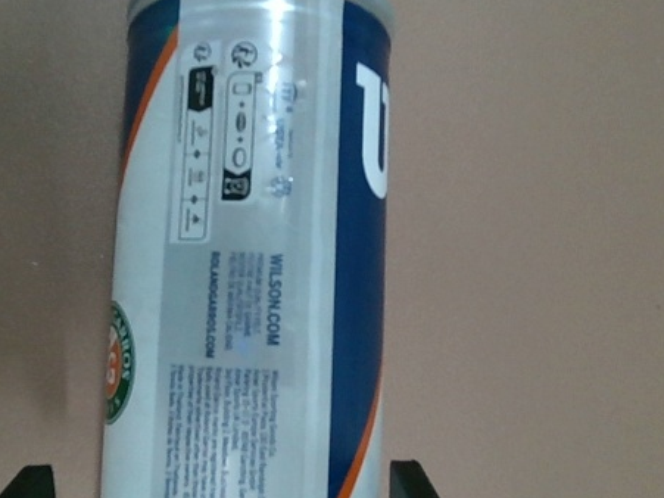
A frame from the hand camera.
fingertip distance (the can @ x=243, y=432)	3.4 centimeters
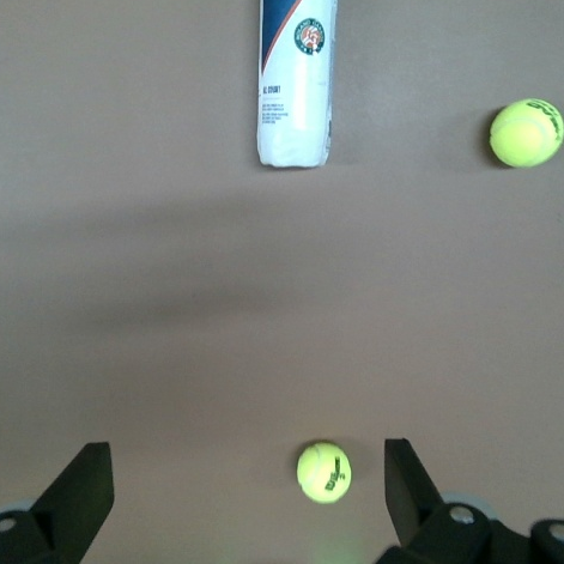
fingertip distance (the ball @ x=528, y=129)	42.7 centimeters
